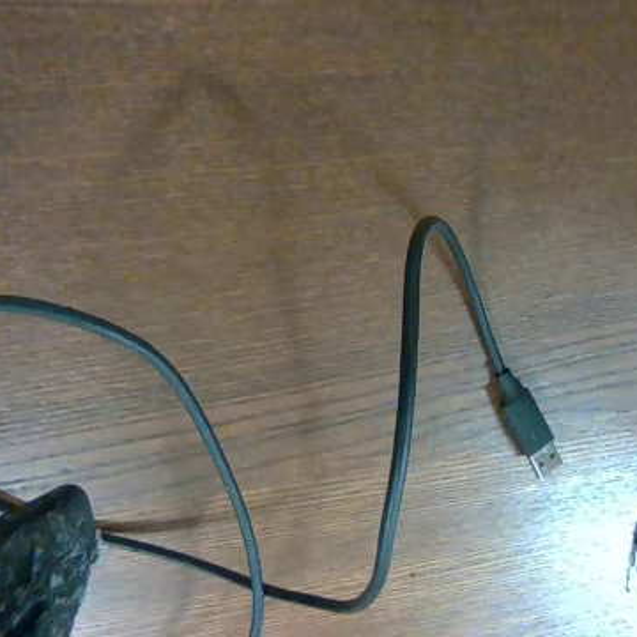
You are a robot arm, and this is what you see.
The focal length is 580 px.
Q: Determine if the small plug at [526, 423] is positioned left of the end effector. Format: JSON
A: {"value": false}
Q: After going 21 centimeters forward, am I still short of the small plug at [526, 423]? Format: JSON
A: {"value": false}
